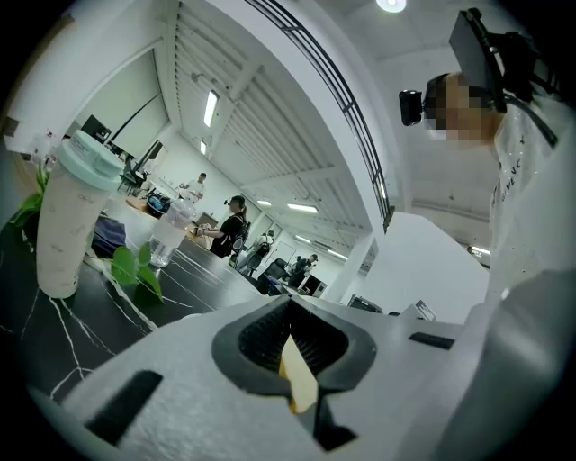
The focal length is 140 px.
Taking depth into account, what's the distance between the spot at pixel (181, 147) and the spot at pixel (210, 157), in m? ~1.196 m
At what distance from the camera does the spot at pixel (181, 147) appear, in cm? 385.6 cm or so.
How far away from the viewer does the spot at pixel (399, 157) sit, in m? Somewhere near 2.733 m.
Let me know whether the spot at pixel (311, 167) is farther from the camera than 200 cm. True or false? true
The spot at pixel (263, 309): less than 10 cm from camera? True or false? true
